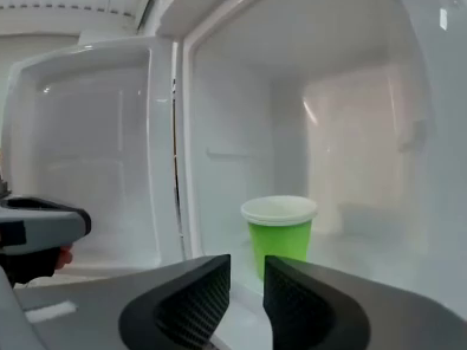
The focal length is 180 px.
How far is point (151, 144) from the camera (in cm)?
21.5
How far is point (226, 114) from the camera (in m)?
0.25
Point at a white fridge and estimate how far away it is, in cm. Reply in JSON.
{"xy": [316, 60], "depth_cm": 24.4}
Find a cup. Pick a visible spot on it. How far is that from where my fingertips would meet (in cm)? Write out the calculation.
Where the fingertips would meet: pixel (234, 251), depth ≈ 10.7 cm
Cup: pixel (279, 222), depth ≈ 14.4 cm
Ahead = object depth − fingertip depth = 14.4 − 10.7 = 3.7 cm
Right of the fingertips ≈ 3.6 cm
Down from the fingertips ≈ -0.7 cm
Distance = √(ahead² + right² + down²) = √(3.7² + 3.6² + (-0.7)²) = 5.2 cm
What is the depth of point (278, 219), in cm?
14.5
